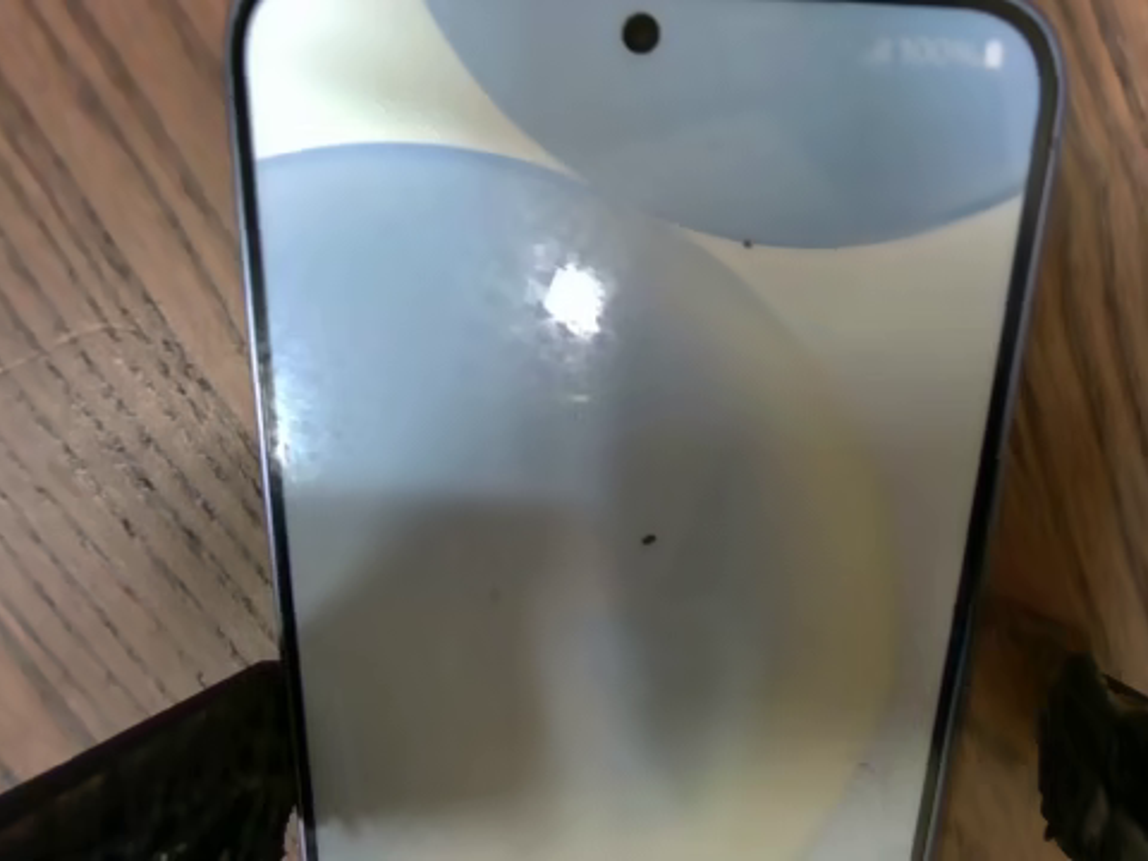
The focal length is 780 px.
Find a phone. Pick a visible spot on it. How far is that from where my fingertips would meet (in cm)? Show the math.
Where the fingertips would meet: at (678, 706), depth ~ 9.5 cm
Phone: at (634, 479), depth ~ 8.6 cm
Ahead = object depth - fingertip depth = 8.6 - 9.5 = -0.9 cm
Right of the fingertips ~ -0.5 cm
Down from the fingertips ~ -2.8 cm
Total distance = sqrt(ahead**2 + right**2 + down**2) = sqrt((-0.9)**2 + (-0.5)**2 + (-2.8)**2) = 3.0 cm
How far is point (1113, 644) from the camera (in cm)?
9.8
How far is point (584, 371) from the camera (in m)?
0.08
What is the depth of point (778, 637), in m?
0.09
